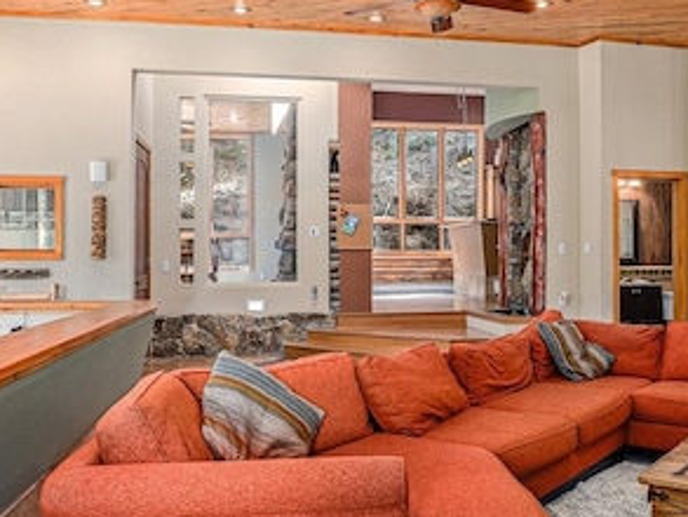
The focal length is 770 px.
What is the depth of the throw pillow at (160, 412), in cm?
239.1
